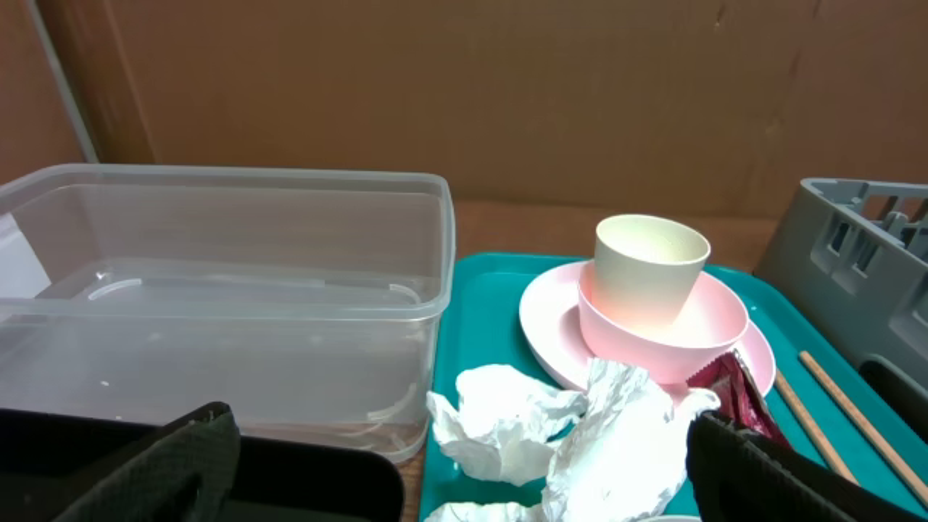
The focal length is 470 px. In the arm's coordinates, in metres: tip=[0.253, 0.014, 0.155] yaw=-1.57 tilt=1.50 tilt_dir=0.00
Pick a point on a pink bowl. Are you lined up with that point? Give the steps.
Pink bowl: pixel (674, 350)
Where the gripper would land, going straight down: below the picture
Gap right in the picture ≈ 0.140 m
Gap up in the picture ≈ 0.165 m
Picture right, in the arm's axes = (cos(yaw), sin(yaw)) = (cos(-1.57), sin(-1.57)) = (0.001, -1.000)
Picture up, in the arm's axes = (-sin(yaw), cos(yaw)) = (1.000, 0.001)
Move = gap right × picture right + gap up × picture up = 0.140 × (0.001, -1.000) + 0.165 × (1.000, 0.001) = (0.165, -0.140) m
Goal = tip + move = (0.253, 0.014) + (0.165, -0.140) = (0.418, -0.126) m
Length of the move = √(0.165² + (-0.140)²) = 0.216 m
Lined up (within 0.02 m)? 0.216 ≥ 0.02, so no
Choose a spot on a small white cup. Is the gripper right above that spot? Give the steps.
Small white cup: pixel (648, 239)
Where the gripper would land, going straight down: below the picture
Gap right in the picture ≈ 0.143 m
Gap up in the picture ≈ 0.251 m
Picture right, in the arm's axes = (cos(yaw), sin(yaw)) = (cos(-1.57), sin(-1.57)) = (0.001, -1.000)
Picture up, in the arm's axes = (-sin(yaw), cos(yaw)) = (1.000, 0.001)
Move = gap right × picture right + gap up × picture up = 0.143 × (0.001, -1.000) + 0.251 × (1.000, 0.001) = (0.251, -0.143) m
Goal = tip + move = (0.253, 0.014) + (0.251, -0.143) = (0.504, -0.129) m
Length of the move = √(0.251² + (-0.143)²) = 0.289 m
Lined up (within 0.02 m)? 0.289 ≥ 0.02, so no
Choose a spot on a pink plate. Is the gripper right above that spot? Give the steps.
Pink plate: pixel (548, 316)
Where the gripper would land, going straight down: below the picture
Gap right in the picture ≈ 0.078 m
Gap up in the picture ≈ 0.249 m
Picture right, in the arm's axes = (cos(yaw), sin(yaw)) = (cos(-1.57), sin(-1.57)) = (0.001, -1.000)
Picture up, in the arm's axes = (-sin(yaw), cos(yaw)) = (1.000, 0.001)
Move = gap right × picture right + gap up × picture up = 0.078 × (0.001, -1.000) + 0.249 × (1.000, 0.001) = (0.249, -0.078) m
Goal = tip + move = (0.253, 0.014) + (0.249, -0.078) = (0.502, -0.064) m
Length of the move = √(0.249² + (-0.078)²) = 0.261 m
Lined up (within 0.02 m)? 0.261 ≥ 0.02, so no
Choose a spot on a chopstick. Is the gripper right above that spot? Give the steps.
Chopstick: pixel (851, 412)
Where the gripper would land, going straight down: below the picture
Gap right in the picture ≈ 0.274 m
Gap up in the picture ≈ 0.160 m
Picture right, in the arm's axes = (cos(yaw), sin(yaw)) = (cos(-1.57), sin(-1.57)) = (0.001, -1.000)
Picture up, in the arm's axes = (-sin(yaw), cos(yaw)) = (1.000, 0.001)
Move = gap right × picture right + gap up × picture up = 0.274 × (0.001, -1.000) + 0.160 × (1.000, 0.001) = (0.160, -0.274) m
Goal = tip + move = (0.253, 0.014) + (0.160, -0.274) = (0.413, -0.260) m
Length of the move = √(0.160² + (-0.274)²) = 0.317 m
Lined up (within 0.02 m)? 0.317 ≥ 0.02, so no
